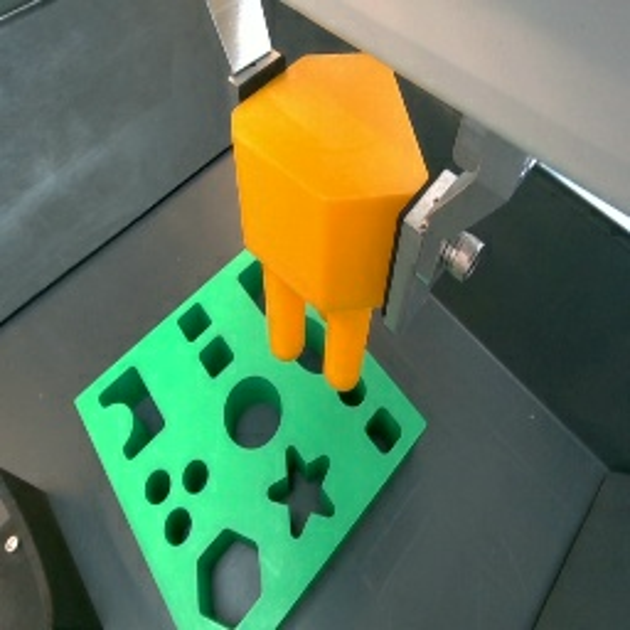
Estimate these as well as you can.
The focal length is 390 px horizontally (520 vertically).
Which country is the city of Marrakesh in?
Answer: Marrakesh is in Morocco.
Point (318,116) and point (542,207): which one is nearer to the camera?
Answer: point (318,116)
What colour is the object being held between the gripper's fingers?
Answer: It is orange.
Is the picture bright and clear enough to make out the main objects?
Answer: Yes, the lighting is good enough to see the main objects clearly, though the image is a little soft.
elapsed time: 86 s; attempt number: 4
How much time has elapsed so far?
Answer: The elapsed time is 86 seconds.
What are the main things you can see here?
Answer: A pronged block, a board with shaped holes, and metal gripper fingers.
